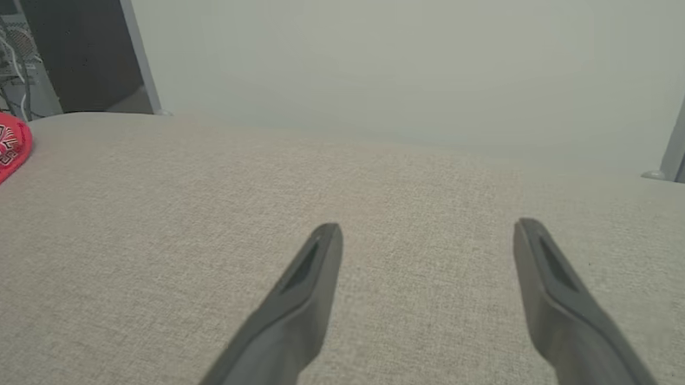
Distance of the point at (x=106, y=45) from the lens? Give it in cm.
128.5 cm
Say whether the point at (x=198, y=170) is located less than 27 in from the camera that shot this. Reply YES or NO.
YES
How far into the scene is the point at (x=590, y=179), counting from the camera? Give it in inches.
14.3 in
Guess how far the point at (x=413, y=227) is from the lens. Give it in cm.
31.1 cm
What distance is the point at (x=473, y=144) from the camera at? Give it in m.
0.704 m
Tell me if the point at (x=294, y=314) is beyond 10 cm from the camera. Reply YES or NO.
NO
